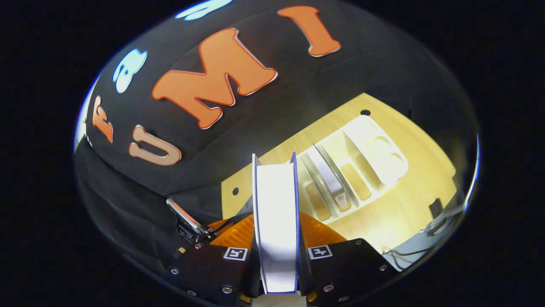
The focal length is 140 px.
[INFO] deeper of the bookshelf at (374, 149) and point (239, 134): point (239, 134)
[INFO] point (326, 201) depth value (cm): 47.0
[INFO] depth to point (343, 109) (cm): 63.2
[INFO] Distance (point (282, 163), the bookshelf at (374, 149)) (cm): 46.2
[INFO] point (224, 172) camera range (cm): 84.7
